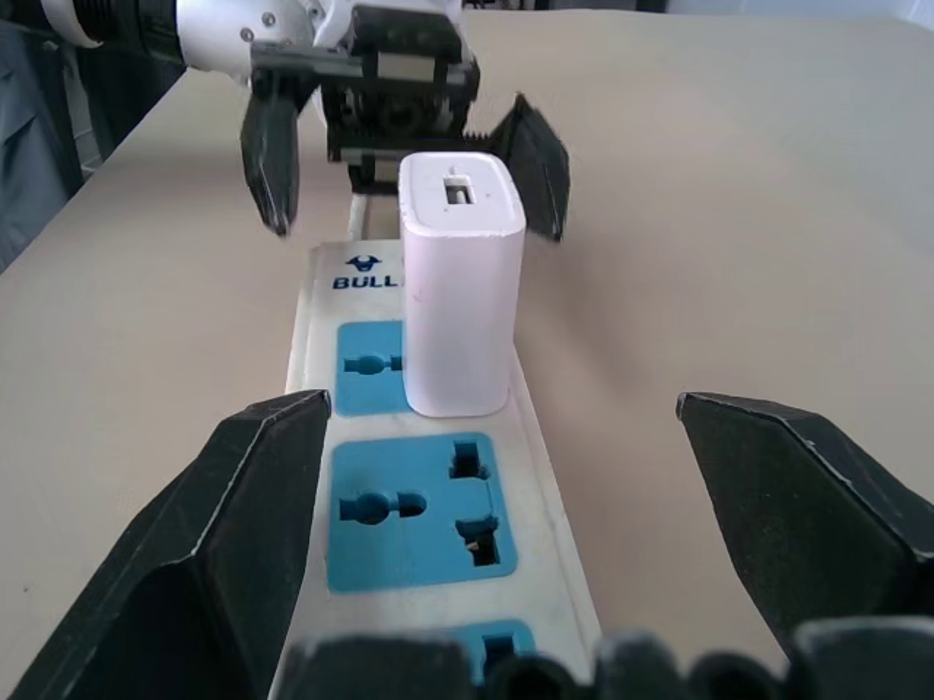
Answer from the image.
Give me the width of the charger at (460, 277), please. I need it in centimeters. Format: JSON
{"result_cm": 2.4}
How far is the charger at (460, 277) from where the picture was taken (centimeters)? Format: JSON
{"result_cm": 11.6}
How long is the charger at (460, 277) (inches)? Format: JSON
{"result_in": 2.4}
